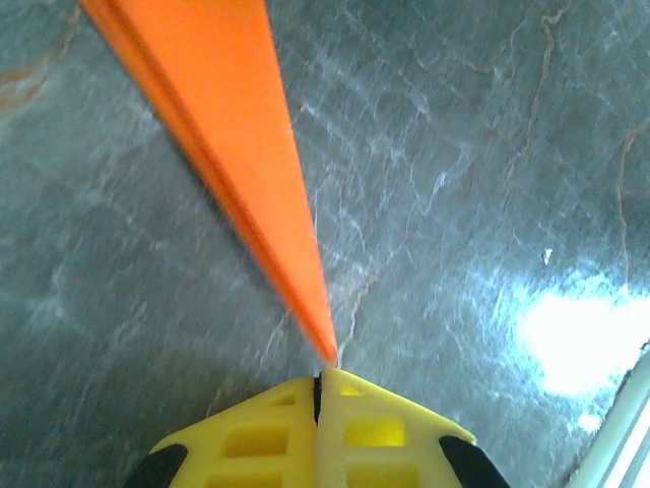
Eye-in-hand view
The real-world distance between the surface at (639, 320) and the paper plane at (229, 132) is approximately 19.2 cm.
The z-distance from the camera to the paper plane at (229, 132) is 8.4 cm.
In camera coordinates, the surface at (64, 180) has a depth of 7.2 cm.
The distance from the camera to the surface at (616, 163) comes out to 16.4 cm.
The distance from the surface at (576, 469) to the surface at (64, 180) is 19.2 cm.
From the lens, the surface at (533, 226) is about 13.7 cm away.
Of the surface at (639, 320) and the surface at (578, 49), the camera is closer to the surface at (578, 49).
